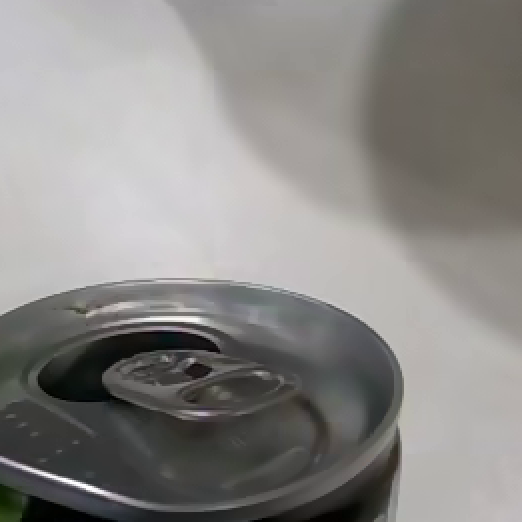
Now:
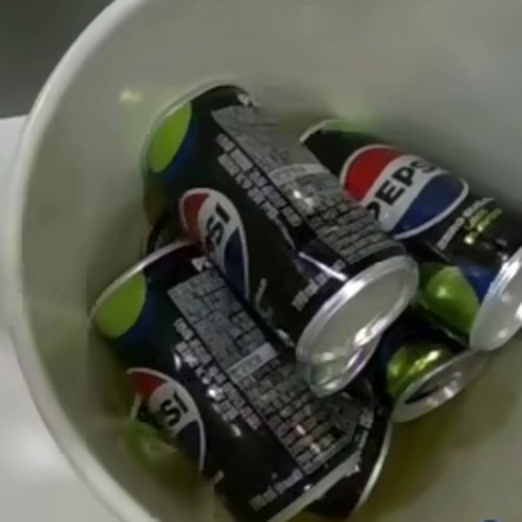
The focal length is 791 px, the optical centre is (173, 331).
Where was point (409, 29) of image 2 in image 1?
out of view
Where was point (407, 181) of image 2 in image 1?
out of view
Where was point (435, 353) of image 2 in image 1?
out of view
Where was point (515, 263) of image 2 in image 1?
out of view
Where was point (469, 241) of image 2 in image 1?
out of view
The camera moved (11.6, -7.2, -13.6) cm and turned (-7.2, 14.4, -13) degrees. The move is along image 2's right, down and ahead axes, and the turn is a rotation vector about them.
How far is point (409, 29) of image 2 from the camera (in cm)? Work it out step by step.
Same point in image 1: out of view, so can't triangulate
Depth by eye ≈ 27.7 cm
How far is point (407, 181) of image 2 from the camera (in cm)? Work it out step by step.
Same point in image 1: out of view, so can't triangulate
Depth by eye ≈ 29.2 cm
